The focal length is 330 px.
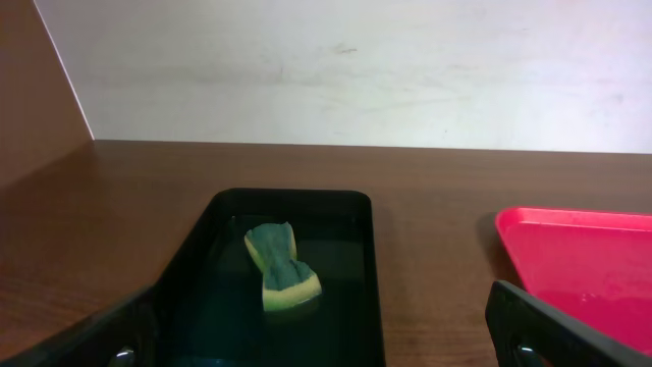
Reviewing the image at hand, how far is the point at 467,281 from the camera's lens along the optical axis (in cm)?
32.6

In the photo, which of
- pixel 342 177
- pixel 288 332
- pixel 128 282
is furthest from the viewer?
pixel 342 177

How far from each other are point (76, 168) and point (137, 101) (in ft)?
0.53

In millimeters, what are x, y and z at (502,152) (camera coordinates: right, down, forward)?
(316, -57, 590)

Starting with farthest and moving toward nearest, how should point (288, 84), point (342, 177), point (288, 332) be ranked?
point (288, 84) → point (342, 177) → point (288, 332)

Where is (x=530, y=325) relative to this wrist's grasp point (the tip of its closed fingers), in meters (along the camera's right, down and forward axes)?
(0.048, -0.001, -0.019)

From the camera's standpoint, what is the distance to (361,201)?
39.5cm

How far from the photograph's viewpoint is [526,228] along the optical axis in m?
0.40

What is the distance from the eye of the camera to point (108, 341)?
2.86 inches

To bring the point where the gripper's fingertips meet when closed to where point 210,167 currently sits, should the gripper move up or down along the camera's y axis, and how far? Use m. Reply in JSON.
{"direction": "up", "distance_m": 0.062}

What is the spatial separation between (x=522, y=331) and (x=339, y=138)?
1.821 ft

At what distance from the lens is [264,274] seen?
30.8 centimetres

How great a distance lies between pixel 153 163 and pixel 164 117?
114 mm

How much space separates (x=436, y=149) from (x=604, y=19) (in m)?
0.30

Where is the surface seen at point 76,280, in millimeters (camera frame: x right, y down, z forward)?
(-258, 100, 338)

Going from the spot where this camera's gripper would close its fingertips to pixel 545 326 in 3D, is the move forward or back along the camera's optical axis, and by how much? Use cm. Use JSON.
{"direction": "back", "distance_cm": 2.4}

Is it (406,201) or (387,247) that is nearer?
(387,247)

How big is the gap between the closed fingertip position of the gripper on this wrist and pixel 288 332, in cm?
20.7

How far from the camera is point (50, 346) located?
0.06m

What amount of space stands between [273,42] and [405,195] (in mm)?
331

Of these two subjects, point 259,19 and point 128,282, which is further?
point 259,19

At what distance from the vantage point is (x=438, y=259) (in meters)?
0.35

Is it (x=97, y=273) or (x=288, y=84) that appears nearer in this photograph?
(x=97, y=273)

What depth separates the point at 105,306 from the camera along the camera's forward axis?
308 millimetres

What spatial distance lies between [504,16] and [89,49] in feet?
2.31

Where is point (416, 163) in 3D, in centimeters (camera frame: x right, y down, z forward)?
(15.1, -3.5, 55.6)

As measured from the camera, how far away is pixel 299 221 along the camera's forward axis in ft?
1.35
